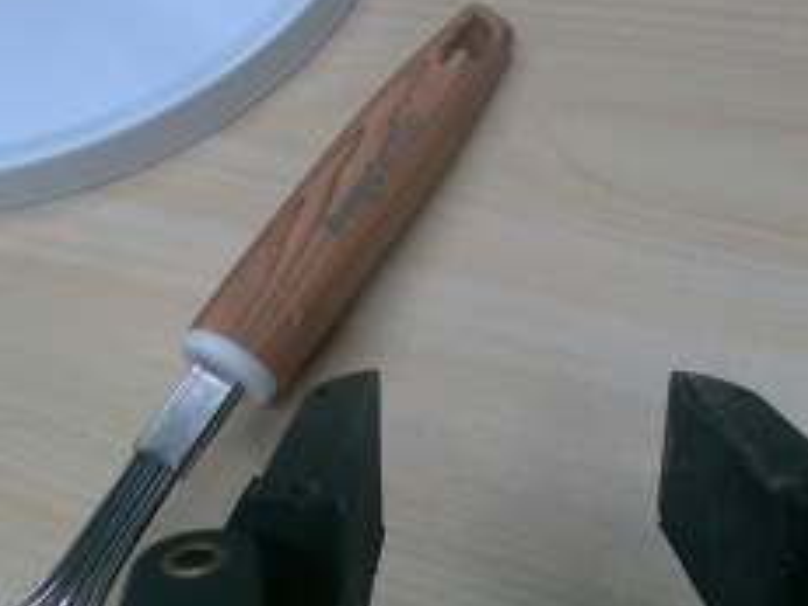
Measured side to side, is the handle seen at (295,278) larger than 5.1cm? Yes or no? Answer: No
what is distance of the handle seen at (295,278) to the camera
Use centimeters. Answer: ~15.1cm
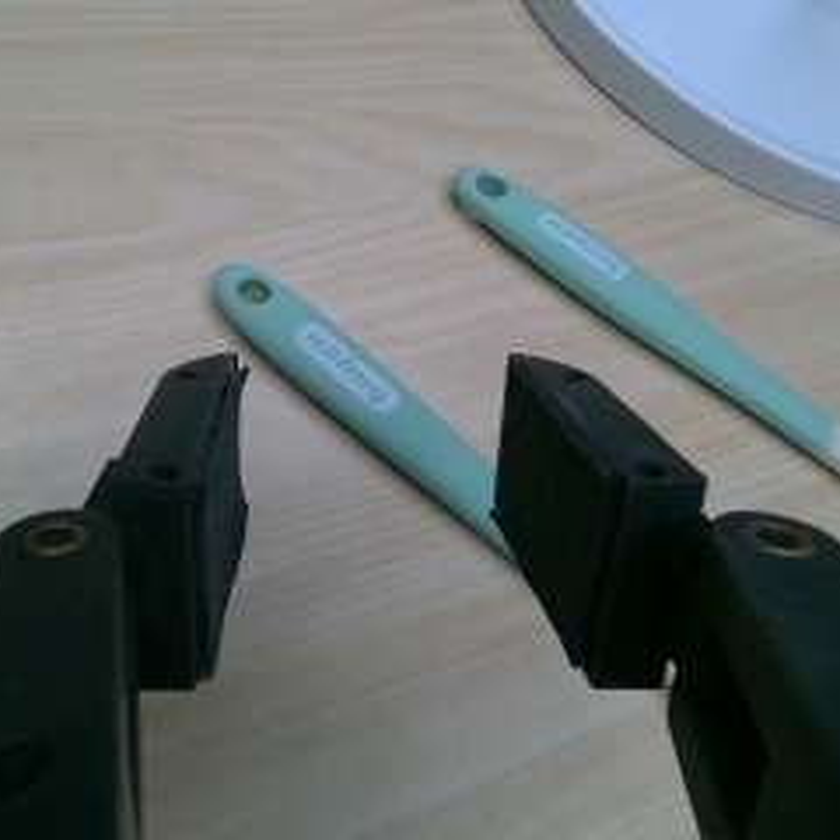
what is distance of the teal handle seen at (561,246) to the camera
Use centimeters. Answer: ~17.9cm
